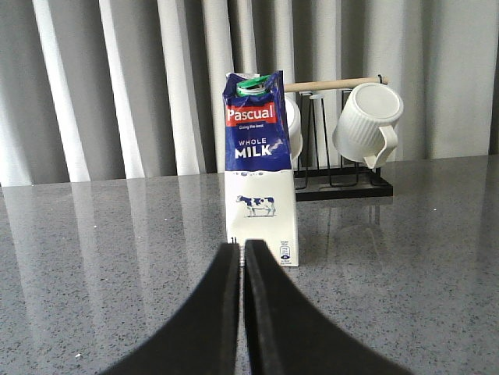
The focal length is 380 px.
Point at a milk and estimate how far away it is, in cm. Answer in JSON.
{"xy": [261, 173], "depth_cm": 37.4}
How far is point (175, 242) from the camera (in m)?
0.49
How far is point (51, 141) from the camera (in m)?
0.82
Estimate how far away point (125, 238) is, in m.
0.51
